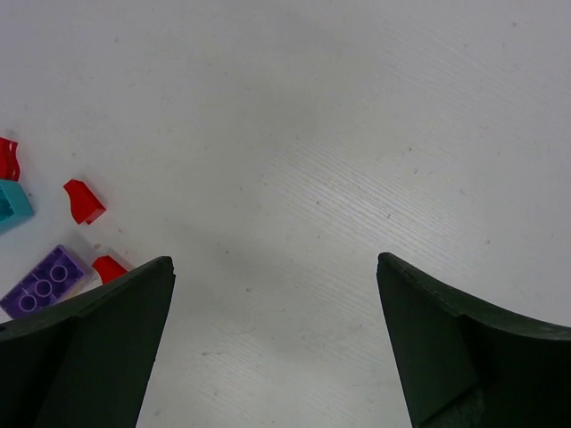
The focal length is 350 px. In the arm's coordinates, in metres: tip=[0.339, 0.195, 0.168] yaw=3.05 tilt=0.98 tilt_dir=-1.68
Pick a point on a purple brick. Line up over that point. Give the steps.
Purple brick: at (58, 272)
Where the gripper would land: (278, 257)
Gap right in the image ≈ -0.168 m
Gap up in the image ≈ -0.009 m
Image right, in the arm's axes = (cos(yaw), sin(yaw)) = (cos(3.05), sin(3.05)) = (-0.996, 0.091)
Image up, in the arm's axes = (-sin(yaw), cos(yaw)) = (-0.091, -0.996)
Move = gap right × image right + gap up × image up = -0.168 × (-0.996, 0.091) + (-0.009) × (-0.091, -0.996) = (0.168, -0.006) m
Target = tip + move = (0.339, 0.195) + (0.168, -0.006) = (0.507, 0.189) m
Length of the move = √(0.168² + (-0.006)²) = 0.168 m
Lined up before the move (within 0.02 m)? 0.168 ≥ 0.02, so no
